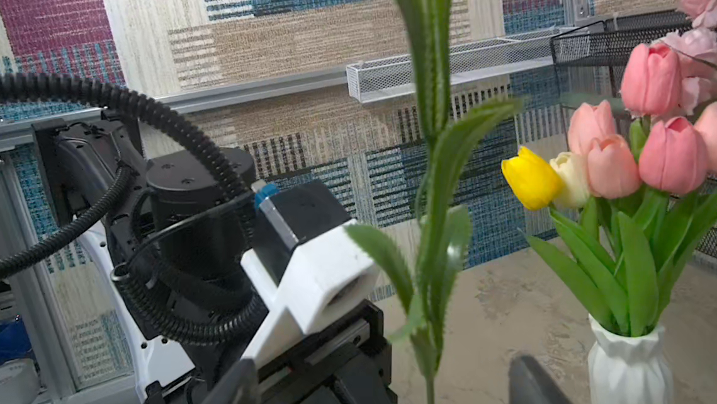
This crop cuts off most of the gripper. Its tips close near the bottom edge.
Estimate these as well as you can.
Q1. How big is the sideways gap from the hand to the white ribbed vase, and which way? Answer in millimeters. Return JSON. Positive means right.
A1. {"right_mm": 185}

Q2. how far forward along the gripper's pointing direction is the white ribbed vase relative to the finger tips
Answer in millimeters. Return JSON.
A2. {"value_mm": 158}

